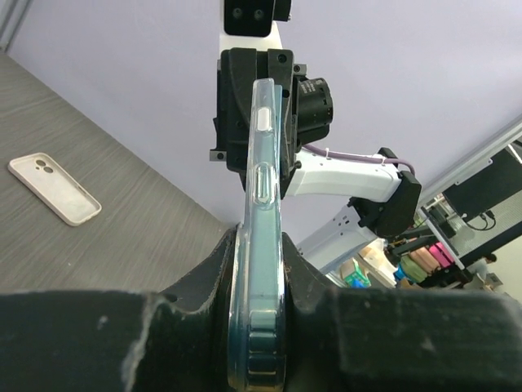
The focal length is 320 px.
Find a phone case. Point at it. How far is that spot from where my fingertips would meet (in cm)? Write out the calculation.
Where the fingertips would meet: pixel (254, 237), depth: about 14.9 cm
Phone case: pixel (37, 171), depth: about 54.7 cm
Forward = object depth - fingertip depth = 54.7 - 14.9 = 39.8 cm
Right of the fingertips: about -38.5 cm
Down from the fingertips: about -6.4 cm
Total distance = sqrt(forward^2 + right^2 + down^2) = sqrt(39.8^2 + (-38.5)^2 + (-6.4)^2) = 55.7 cm
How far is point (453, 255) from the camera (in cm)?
104.4
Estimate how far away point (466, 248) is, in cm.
437.9
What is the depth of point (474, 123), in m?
0.76
